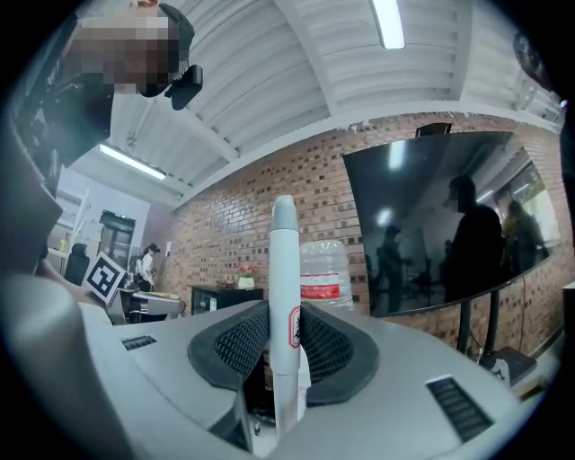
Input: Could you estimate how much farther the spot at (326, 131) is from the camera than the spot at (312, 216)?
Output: Approximately 19.2 cm.
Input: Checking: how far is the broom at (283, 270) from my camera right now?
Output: Approximately 8.6 cm.
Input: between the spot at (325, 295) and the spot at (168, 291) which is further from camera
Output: The spot at (168, 291).
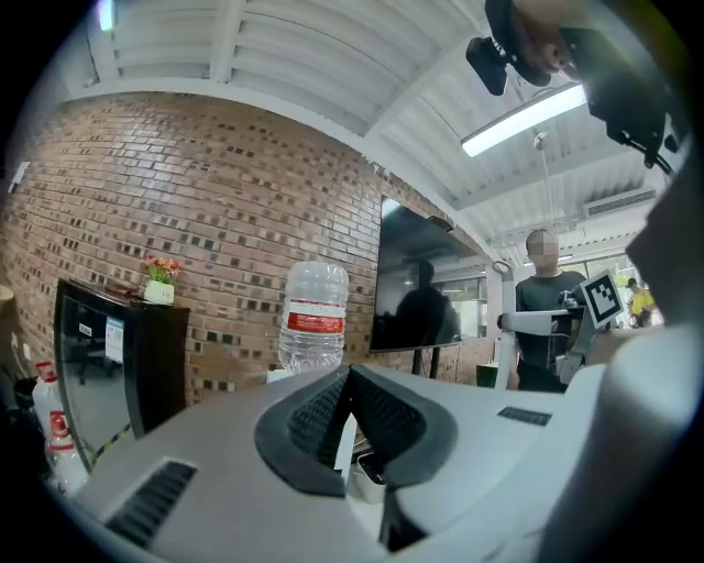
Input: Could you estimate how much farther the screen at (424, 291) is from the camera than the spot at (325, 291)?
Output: Approximately 23.7 cm.
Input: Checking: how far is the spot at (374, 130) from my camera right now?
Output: Approximately 132.4 cm.
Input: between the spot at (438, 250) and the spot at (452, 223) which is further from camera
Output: The spot at (452, 223).
